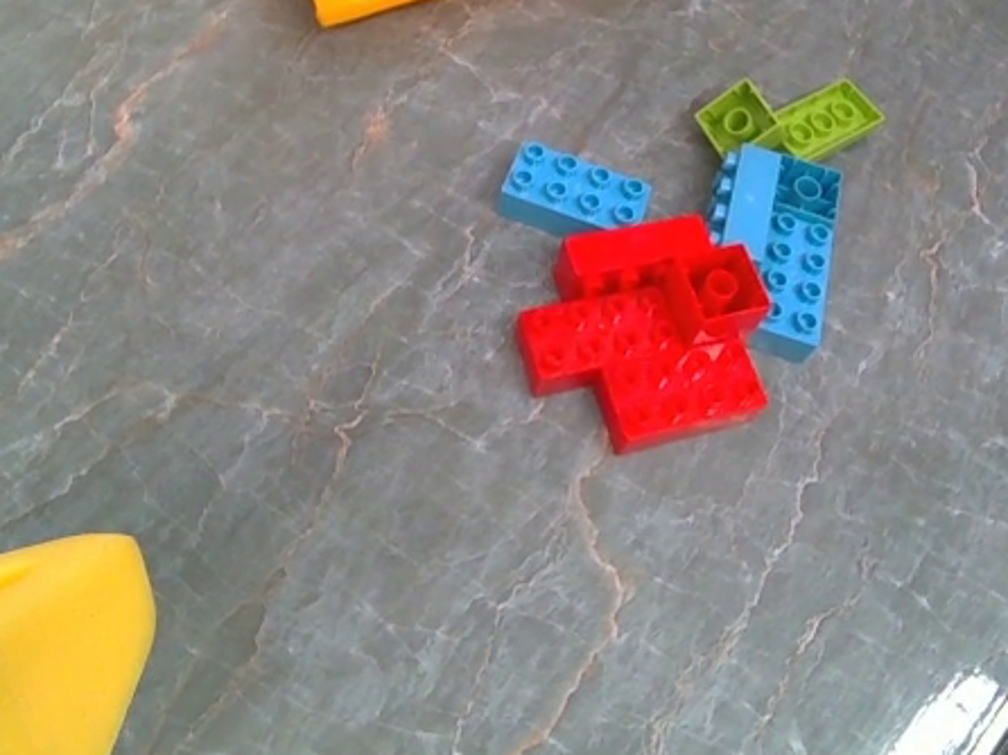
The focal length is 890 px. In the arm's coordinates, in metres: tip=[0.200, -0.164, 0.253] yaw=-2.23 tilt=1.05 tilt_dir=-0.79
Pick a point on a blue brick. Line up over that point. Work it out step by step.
Blue brick: pixel (554, 191)
Where the gripper would land: (448, 750)
Error right in the image ≈ 0.030 m
Error up in the image ≈ 0.219 m
Image right, in the arm's axes = (cos(yaw), sin(yaw)) = (cos(-2.23), sin(-2.23)) = (-0.612, -0.790)
Image up, in the arm's axes = (-sin(yaw), cos(yaw)) = (0.790, -0.612)
Move = error right × image right + error up × image up = 0.030 × (-0.612, -0.790) + 0.219 × (0.790, -0.612) = (0.155, -0.158) m
Target = tip + move = (0.200, -0.164) + (0.155, -0.158) = (0.355, -0.322) m
Length of the move = √(0.155² + (-0.158)²) = 0.221 m
Lined up already (within 0.02 m)? 0.221 ≥ 0.02, so no
